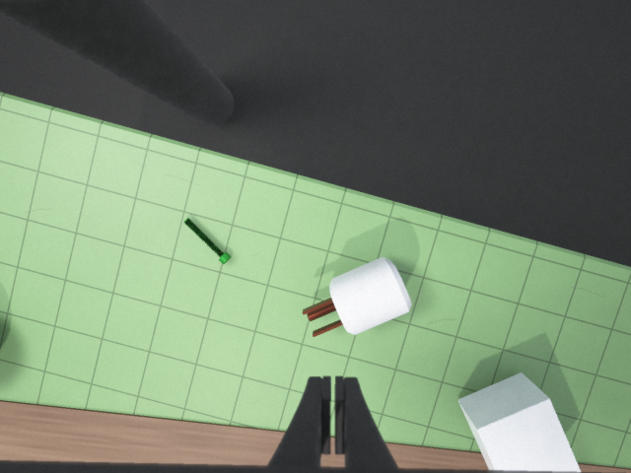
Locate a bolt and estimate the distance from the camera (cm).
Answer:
(208,241), 26.9 cm

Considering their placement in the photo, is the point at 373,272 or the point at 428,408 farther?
the point at 428,408

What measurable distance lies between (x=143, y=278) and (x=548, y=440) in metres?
0.229

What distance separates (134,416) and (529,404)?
0.707ft

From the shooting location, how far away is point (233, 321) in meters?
0.277

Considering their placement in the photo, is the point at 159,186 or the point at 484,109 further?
the point at 484,109

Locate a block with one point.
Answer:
(518, 428)

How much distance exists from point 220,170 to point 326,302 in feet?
0.304

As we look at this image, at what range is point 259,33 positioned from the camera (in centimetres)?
101.4

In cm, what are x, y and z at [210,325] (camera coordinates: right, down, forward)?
(-6.0, 5.1, 27.8)

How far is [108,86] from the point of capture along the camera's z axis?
1.027 meters

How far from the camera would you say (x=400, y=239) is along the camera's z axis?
0.272 metres

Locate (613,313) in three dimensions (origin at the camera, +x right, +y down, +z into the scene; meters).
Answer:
(0.168, 0.043, 0.275)

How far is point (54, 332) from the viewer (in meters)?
0.279

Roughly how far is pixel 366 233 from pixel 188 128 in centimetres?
84.9

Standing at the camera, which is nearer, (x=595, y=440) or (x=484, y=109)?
(x=595, y=440)

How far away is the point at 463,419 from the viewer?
0.926 ft

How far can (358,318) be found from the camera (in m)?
0.238

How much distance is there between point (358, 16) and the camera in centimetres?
100.9

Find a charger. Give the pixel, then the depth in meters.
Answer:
(363,298), 0.237 meters
